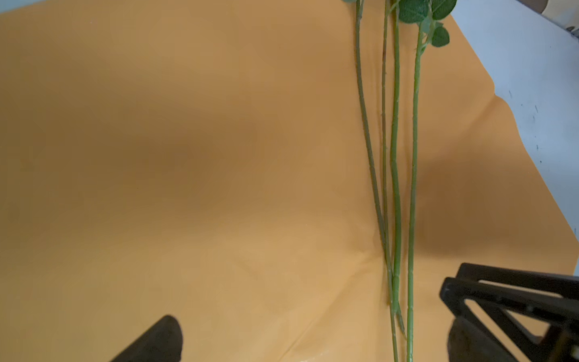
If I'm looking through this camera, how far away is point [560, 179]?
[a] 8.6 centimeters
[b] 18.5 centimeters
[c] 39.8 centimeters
c
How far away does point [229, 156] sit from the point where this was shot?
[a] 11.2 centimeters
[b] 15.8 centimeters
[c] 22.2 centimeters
c
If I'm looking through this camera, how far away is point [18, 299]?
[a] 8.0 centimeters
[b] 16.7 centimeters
b
